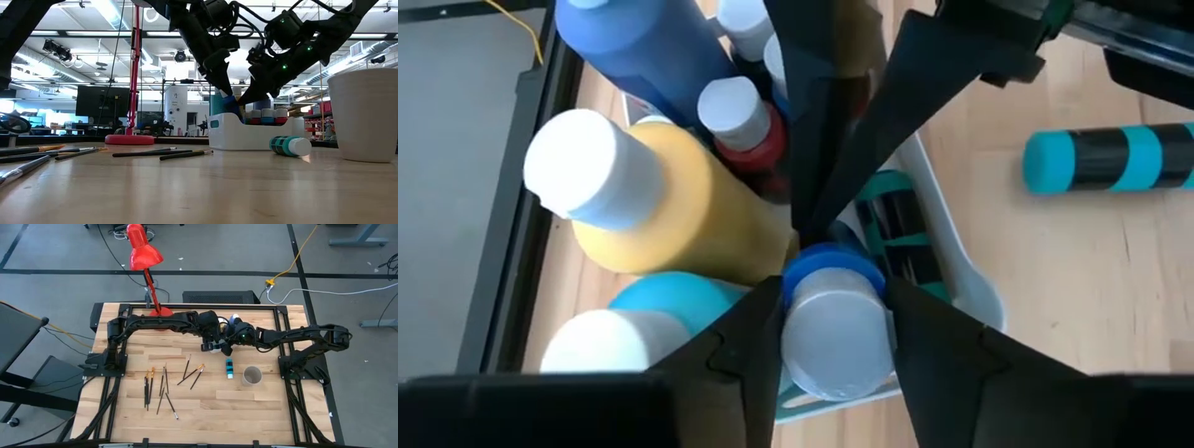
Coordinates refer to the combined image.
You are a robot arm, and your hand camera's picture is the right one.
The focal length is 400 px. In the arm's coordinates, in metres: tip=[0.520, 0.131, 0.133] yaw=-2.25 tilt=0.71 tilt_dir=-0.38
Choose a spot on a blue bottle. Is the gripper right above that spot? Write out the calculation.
Blue bottle: pixel (832, 326)
Going straight down, the gripper lands at: (836, 297)
Offset right in the image ≈ 0.003 m
Offset up in the image ≈ -0.010 m
Image right, in the arm's axes = (cos(yaw), sin(yaw)) = (cos(-2.25), sin(-2.25)) = (-0.628, -0.778)
Image up, in the arm's axes = (-sin(yaw), cos(yaw)) = (0.778, -0.628)
Move = offset right × image right + offset up × image up = 0.003 × (-0.628, -0.778) + (-0.010) × (0.778, -0.628) = (-0.010, 0.004) m
Target = tip + move = (0.520, 0.131) + (-0.010, 0.004) = (0.510, 0.135) m
Distance to move = √((-0.010)² + 0.004²) = 0.011 m
Lined up (within 0.02 m)? 0.011 < 0.02, so yes
